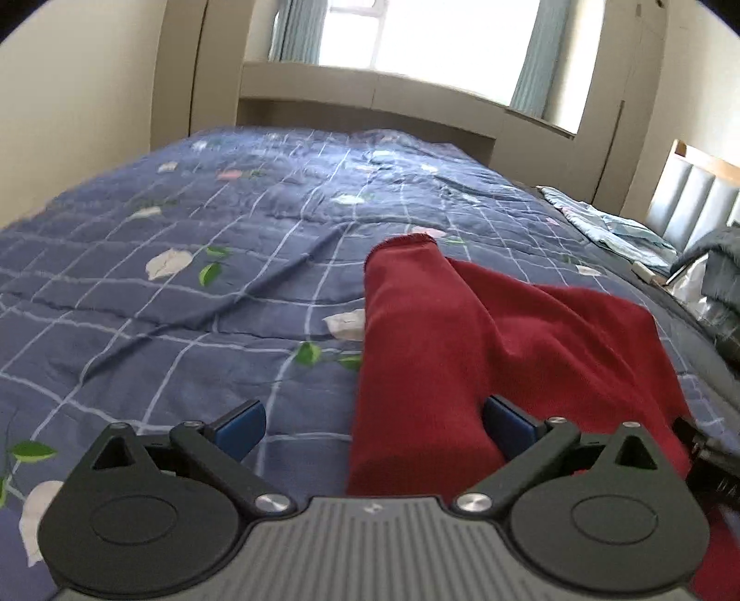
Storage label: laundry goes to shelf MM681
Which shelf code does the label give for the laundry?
The label gives shelf MM681.
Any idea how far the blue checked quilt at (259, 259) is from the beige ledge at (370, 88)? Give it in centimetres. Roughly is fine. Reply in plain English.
Approximately 155 centimetres.
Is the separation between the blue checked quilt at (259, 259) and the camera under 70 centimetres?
Yep.
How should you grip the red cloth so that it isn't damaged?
Pinch a fold of it gently and lift slowly, so the fabric doesn't snag or stretch.
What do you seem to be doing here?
I seem to be picking up or moving a red piece of fabric on a bed.
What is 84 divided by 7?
84 divided by 7 is 12.
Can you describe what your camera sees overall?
I see a room with a bed covered in a blue cloth patterned with pale lines and leaves, below a bright window with curtains. A red piece of fabric is bunched up close to my gripper's fingers. Some more fabric items lie toward the right side.
